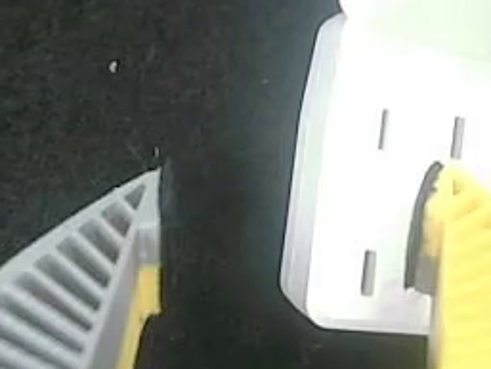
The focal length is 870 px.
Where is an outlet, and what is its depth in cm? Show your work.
Pixel: (394, 108)
Endpoints: (359, 330), (421, 46)
Size in pixels = √((421 − 359)² + (330 − 46)²) = 291 px
Physical size ≈ 4.4 cm
Depth = focal length × physical size ÷ size in pixels = 870 × 4.4 ÷ 291 = 13.2 cm
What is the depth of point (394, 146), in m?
0.133
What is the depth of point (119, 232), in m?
0.114
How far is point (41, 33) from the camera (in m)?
0.144
